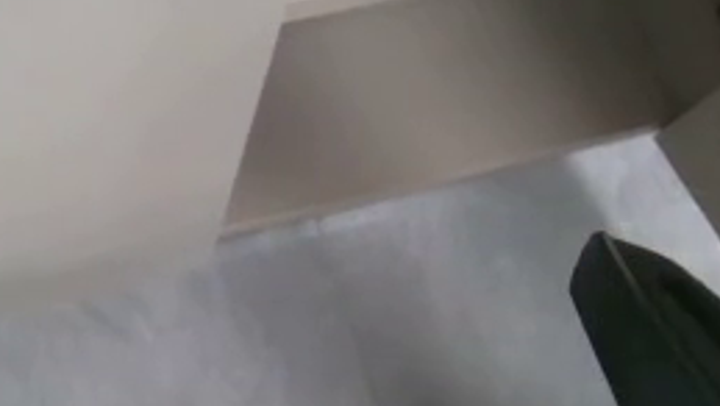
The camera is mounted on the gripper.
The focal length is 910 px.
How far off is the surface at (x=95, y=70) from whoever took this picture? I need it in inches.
13.5in.

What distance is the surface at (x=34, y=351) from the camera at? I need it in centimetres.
69.1cm.

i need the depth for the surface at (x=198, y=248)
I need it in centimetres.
62.0cm.

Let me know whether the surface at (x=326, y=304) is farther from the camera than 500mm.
Yes.

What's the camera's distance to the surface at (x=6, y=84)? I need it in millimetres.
323mm.

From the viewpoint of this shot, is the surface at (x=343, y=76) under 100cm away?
Yes.

